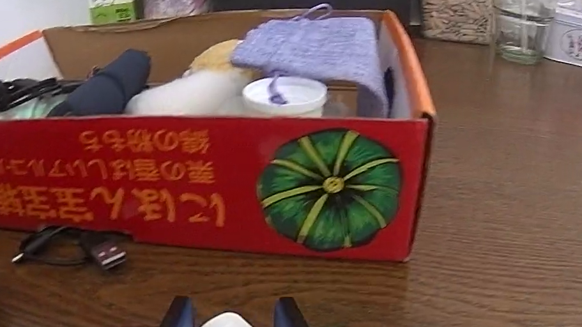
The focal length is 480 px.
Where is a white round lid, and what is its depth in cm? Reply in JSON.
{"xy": [283, 96], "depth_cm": 22.6}
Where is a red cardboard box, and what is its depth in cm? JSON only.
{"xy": [137, 182], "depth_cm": 20.9}
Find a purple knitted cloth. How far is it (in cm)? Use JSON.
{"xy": [317, 41], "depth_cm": 26.8}
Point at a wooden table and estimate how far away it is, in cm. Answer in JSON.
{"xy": [553, 246], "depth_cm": 20.2}
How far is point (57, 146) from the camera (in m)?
0.208
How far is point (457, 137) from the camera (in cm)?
30.9
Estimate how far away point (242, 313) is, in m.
0.191
